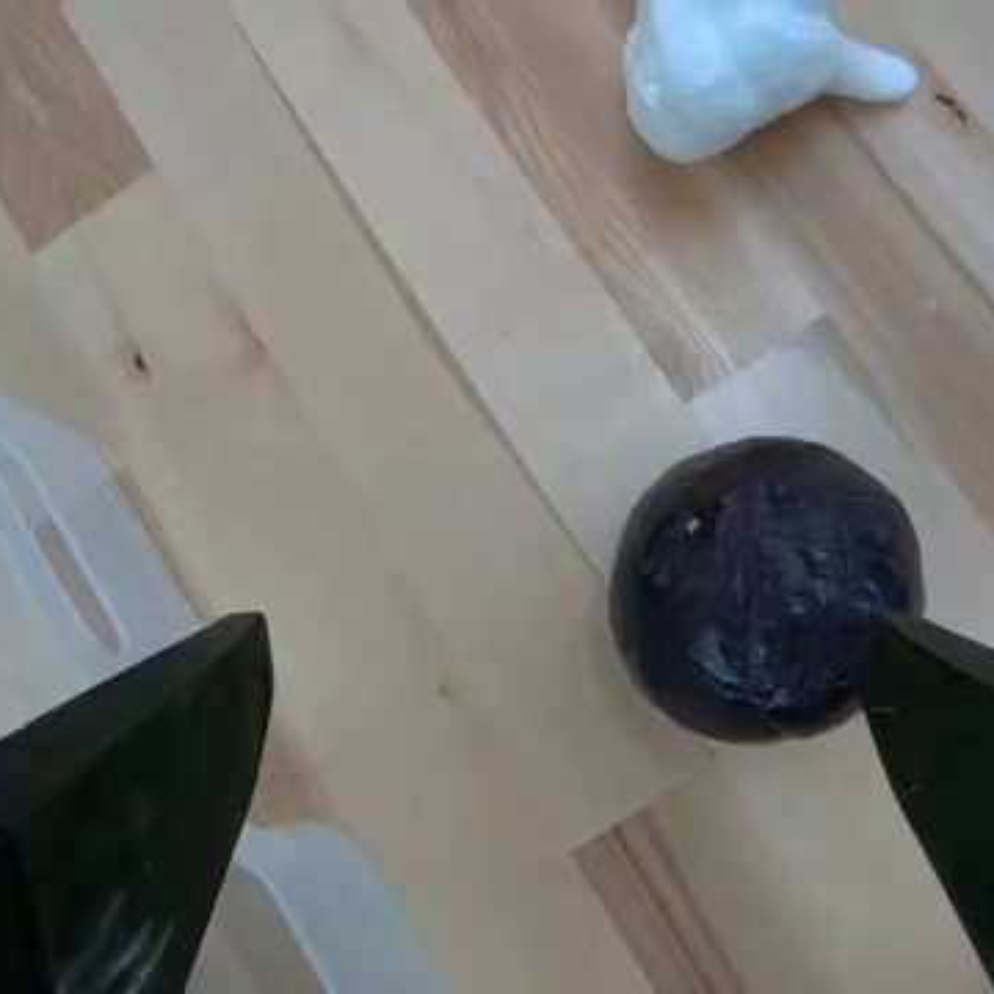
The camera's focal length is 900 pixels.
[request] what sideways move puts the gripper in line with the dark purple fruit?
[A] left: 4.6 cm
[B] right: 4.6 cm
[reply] B
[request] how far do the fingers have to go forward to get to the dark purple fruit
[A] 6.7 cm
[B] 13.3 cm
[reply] A
